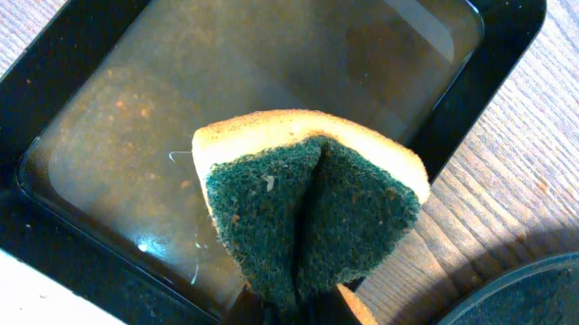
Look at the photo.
[request] Measure the straight-line distance from the green-and-yellow sponge located at <310, 209> to the point at <474, 10>. (Unit: mm) Roughly is fine. Reply in plain English.
[reply] I get 208 millimetres.
[request] Please identify which of the green-and-yellow sponge located at <310, 209> and the point at <409, 120> is nearest the camera. Reply in plain English.
[reply] It looks like the green-and-yellow sponge located at <310, 209> is nearer.
[request] Between the point at <407, 206> and the point at <409, 120>, how far is it? (Unit: mm) Roughly is fine. Reply in plain English.
[reply] That's roughly 154 millimetres.
[request] Camera distance of the point at <410, 141>? (Unit: mm) Roughly is fine. Reply in plain English.
[reply] Its depth is about 200 millimetres.
[request] What's the as-the-crow-flies distance from the point at <425, 245> to the point at <68, 286>? (Unit: mm) Roughly is fine. Reply in plain English.
[reply] About 204 millimetres.
[request] I need to know which of the point at <81, 230> and the point at <68, 286> is farther from the camera. Reply in plain English.
[reply] Probably the point at <81, 230>.
